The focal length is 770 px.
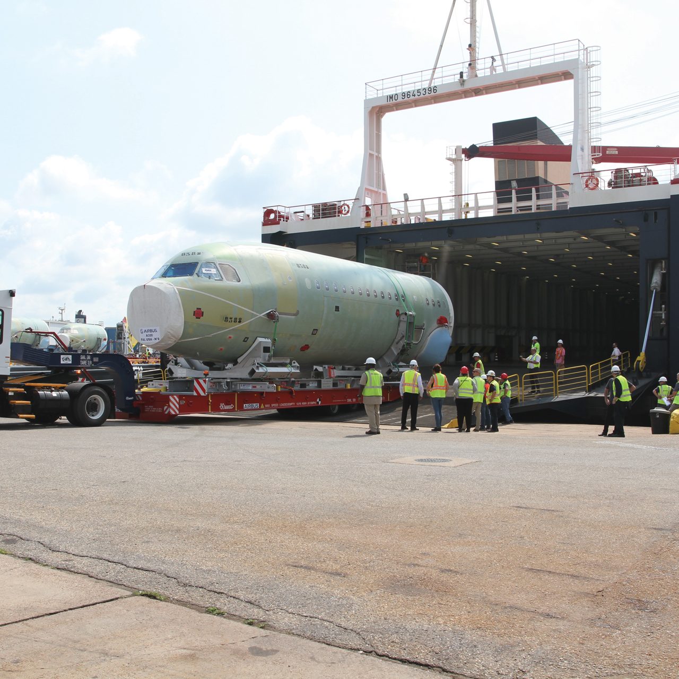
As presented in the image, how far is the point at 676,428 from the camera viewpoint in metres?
19.9

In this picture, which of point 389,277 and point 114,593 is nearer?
point 114,593

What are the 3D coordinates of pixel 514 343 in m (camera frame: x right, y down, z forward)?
(11.22, 0.25, 49.41)

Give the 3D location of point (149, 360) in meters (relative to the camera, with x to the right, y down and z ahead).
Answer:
(-10.72, 1.21, 43.62)

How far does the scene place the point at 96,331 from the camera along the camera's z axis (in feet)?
216

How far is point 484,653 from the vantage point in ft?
14.6

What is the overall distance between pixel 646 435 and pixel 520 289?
31526mm

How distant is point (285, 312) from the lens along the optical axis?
71.5 ft

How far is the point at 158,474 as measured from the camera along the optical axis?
10.6m

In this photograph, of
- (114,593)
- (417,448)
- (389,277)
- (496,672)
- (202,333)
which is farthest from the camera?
(389,277)

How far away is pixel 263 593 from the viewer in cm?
548

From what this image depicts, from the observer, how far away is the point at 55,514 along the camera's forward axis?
310 inches

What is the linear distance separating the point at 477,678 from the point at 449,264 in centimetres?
3768

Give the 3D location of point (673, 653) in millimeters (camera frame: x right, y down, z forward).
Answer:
(1923, 1807, 4445)

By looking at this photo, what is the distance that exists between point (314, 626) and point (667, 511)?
4.72 m

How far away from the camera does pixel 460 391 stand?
20375 mm

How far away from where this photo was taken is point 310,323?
22719 mm

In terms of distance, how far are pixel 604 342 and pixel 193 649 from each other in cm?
6323

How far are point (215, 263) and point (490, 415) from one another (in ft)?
29.4

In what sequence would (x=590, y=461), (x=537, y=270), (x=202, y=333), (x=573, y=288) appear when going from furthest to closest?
(x=573, y=288) > (x=537, y=270) > (x=202, y=333) > (x=590, y=461)

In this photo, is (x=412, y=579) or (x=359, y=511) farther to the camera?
(x=359, y=511)

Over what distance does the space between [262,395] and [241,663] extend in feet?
57.9

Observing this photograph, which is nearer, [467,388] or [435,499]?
[435,499]
